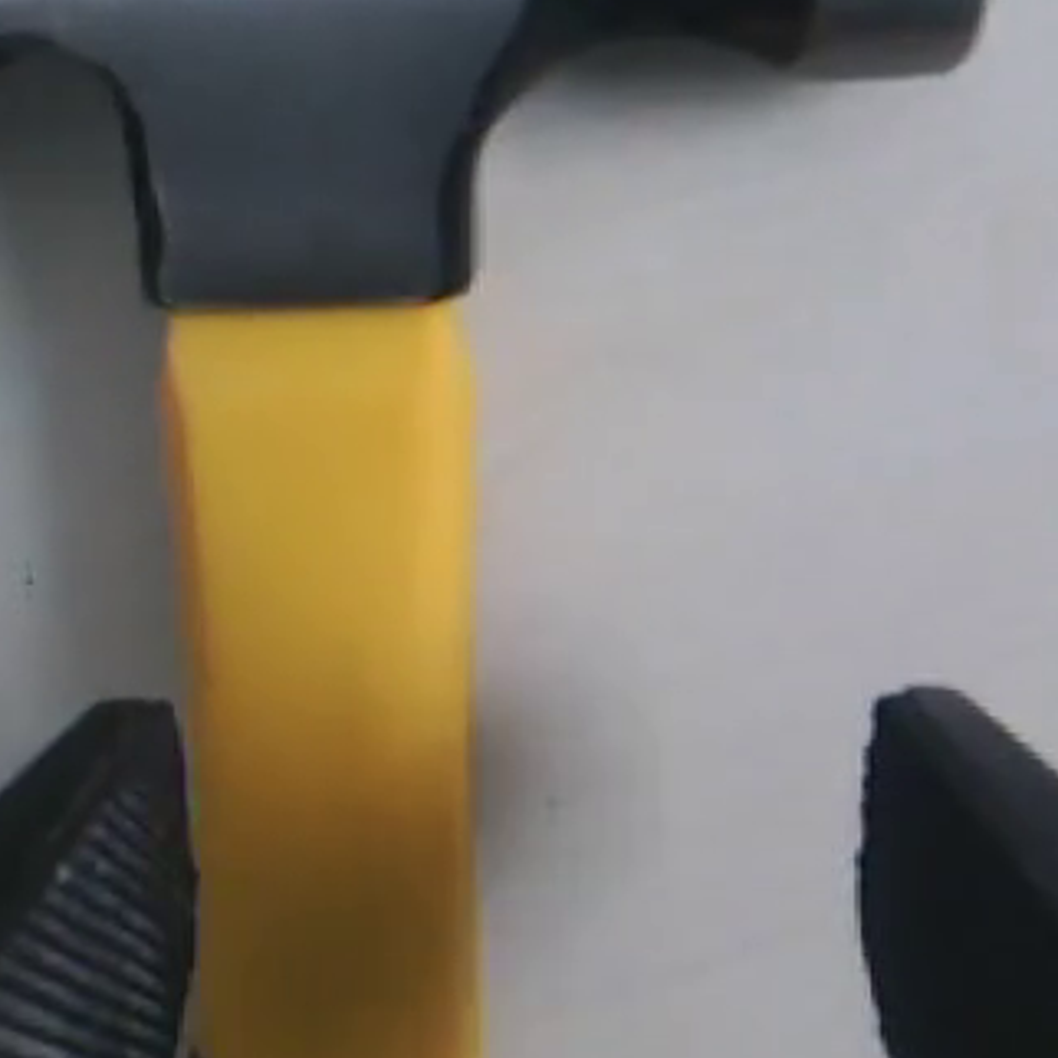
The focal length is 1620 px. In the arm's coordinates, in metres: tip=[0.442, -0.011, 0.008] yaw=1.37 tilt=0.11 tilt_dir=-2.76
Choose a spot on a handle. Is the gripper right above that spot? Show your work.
Handle: pixel (320, 593)
Where the gripper would land: (522, 604)
Gap right in the image ~ -0.015 m
Gap up in the image ~ 0.010 m
Image right, in the arm's axes = (cos(yaw), sin(yaw)) = (cos(1.37), sin(1.37)) = (0.199, 0.980)
Image up, in the arm's axes = (-sin(yaw), cos(yaw)) = (-0.980, 0.199)
Move = gap right * image right + gap up * image up = -0.015 * (0.199, 0.980) + 0.010 * (-0.980, 0.199) = (-0.013, -0.013) m
New position = tip + move = (0.442, -0.011) + (-0.013, -0.013) = (0.429, -0.024) m
Length of the move = sqrt((-0.013)**2 + (-0.013)**2) = 0.018 m
Lined up (within 0.02 m)? 0.018 < 0.02, so yes
